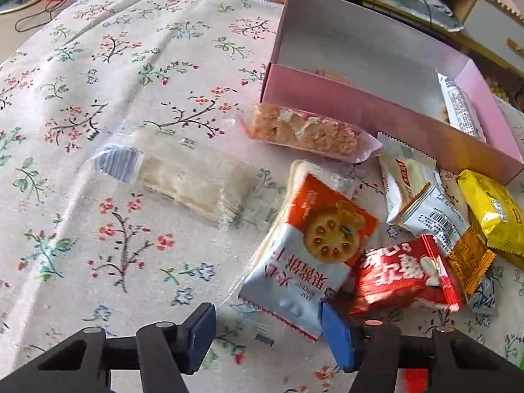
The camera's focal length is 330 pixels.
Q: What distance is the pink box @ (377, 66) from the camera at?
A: 31.8 cm
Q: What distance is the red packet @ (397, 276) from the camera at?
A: 16.5 cm
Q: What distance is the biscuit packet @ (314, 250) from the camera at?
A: 15.8 cm
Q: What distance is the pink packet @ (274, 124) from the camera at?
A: 19.5 cm
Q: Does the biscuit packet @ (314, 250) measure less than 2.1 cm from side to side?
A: No
